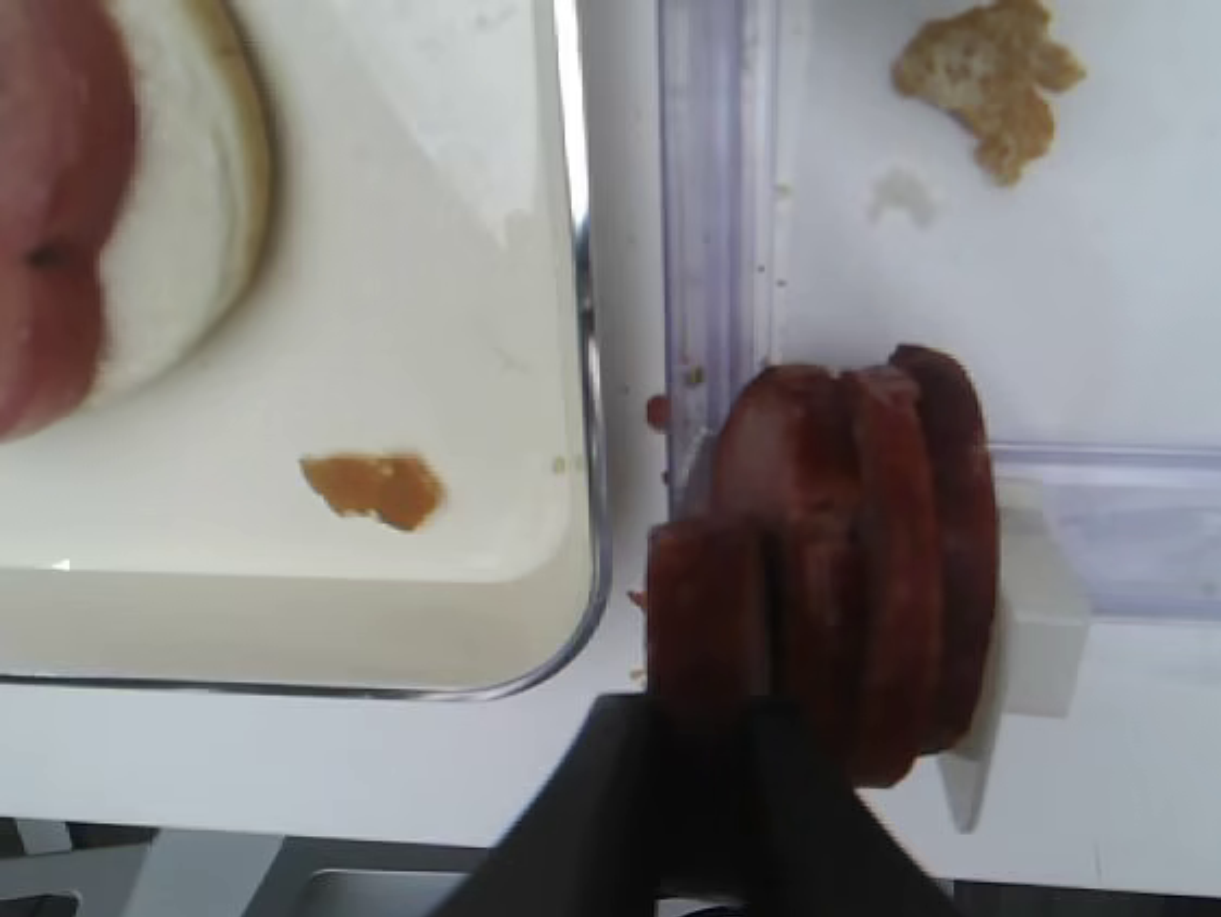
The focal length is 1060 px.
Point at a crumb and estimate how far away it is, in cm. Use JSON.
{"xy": [394, 490], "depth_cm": 19.8}
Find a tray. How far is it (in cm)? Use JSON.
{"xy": [413, 316], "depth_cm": 18.3}
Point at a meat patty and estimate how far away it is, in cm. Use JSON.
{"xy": [948, 407], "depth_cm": 13.8}
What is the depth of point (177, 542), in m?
0.21
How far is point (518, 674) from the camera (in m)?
0.19
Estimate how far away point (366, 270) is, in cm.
18.0
